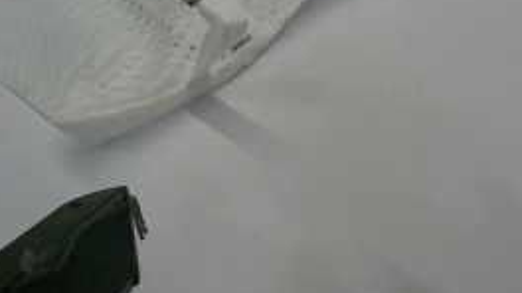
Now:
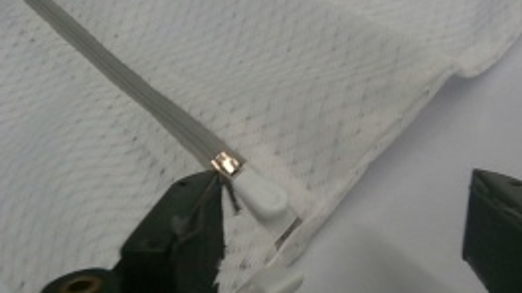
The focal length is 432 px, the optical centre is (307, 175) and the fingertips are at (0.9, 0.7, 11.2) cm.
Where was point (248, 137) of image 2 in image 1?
out of view
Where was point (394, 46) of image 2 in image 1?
out of view
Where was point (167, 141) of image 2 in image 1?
out of view
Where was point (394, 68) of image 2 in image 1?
out of view
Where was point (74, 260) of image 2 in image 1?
[72, 50]
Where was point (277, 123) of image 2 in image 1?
out of view
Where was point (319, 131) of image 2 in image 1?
out of view
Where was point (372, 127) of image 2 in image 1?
out of view
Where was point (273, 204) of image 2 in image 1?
[231, 16]
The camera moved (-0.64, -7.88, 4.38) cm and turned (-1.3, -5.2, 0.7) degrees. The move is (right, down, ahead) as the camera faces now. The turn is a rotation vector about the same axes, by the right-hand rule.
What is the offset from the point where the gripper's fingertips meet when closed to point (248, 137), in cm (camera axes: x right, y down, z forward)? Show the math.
Same point in image 1: out of view, so can't triangulate
Depth by eye ≈ 15.3 cm
Right of the camera = (x - centre x) × depth / focal length = (248 - 307) × 15.3 / 432 = -2.1 cm
Down from the camera = (y - centre y) × depth / focal length = (137 - 175) × 15.3 / 432 = -1.3 cm
From the fingertips = (right, down, depth) - fingertips = (-2.1, -1.3, 15.3) - (0.9, 0.7, 11.2) = (-3.0, -2.0, 4.1) cm
Between the fingers? no
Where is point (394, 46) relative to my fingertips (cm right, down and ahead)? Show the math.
Same point in image 1: out of view, so can't triangulate
Depth by eye ≈ 15.6 cm
Right of the camera = (x - centre x) × depth / focal length = (394 - 307) × 15.6 / 432 = 3.1 cm
Down from the camera = (y - centre y) × depth / focal length = (46 - 175) × 15.6 / 432 = -4.7 cm
From the fingertips = (right, down, depth) - fingertips = (3.1, -4.7, 15.6) - (0.9, 0.7, 11.2) = (2.2, -5.4, 4.4) cm
Between the fingers? no
